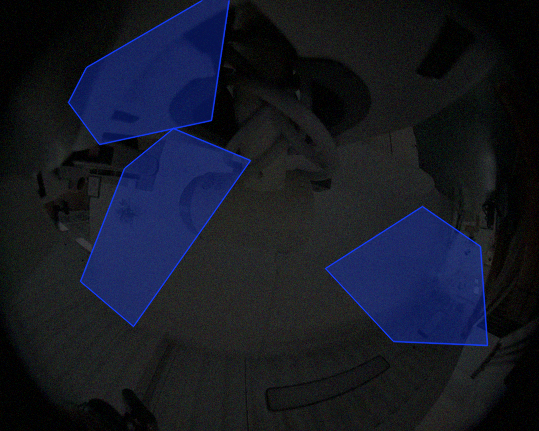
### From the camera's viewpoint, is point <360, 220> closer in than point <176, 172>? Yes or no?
no

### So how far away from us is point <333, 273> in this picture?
95.7 cm

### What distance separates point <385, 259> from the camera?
104.7 cm

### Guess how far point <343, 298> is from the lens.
100.2 cm

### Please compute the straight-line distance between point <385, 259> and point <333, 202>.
95.6 cm

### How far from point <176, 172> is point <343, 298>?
177.7 cm

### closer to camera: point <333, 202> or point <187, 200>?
point <187, 200>

